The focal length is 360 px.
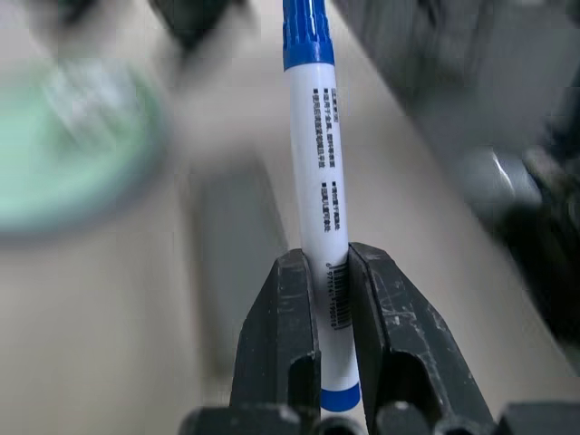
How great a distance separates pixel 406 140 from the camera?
299 mm

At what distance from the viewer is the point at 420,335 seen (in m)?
0.06

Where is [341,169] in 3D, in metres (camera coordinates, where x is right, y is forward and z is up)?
(0.014, 0.094, 0.013)

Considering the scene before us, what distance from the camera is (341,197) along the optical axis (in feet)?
0.31

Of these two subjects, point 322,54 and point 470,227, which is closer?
point 322,54

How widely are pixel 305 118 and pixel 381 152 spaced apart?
0.709 ft

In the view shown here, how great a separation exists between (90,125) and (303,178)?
0.28 meters

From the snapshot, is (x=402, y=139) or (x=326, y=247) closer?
(x=326, y=247)

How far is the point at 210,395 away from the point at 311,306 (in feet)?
0.53

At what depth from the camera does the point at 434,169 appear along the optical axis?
0.28 metres

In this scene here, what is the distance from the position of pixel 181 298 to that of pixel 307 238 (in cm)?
16.1

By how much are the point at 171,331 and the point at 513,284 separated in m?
0.22

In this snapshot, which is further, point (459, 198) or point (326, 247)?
point (459, 198)

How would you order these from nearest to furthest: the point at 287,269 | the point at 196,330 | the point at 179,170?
1. the point at 287,269
2. the point at 196,330
3. the point at 179,170

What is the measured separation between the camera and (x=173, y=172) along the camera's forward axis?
282mm

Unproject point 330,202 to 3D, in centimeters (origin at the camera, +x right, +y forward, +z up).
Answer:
(1.0, 9.1, 0.4)

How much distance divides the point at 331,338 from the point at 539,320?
0.19 meters

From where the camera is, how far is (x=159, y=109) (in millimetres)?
314

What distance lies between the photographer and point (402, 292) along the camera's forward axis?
0.07m

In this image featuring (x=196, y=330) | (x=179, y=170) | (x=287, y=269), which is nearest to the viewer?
(x=287, y=269)

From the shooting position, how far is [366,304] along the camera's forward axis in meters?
0.07

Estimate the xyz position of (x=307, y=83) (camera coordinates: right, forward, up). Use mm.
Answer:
(5, 90, 34)

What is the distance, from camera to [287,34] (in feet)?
0.30
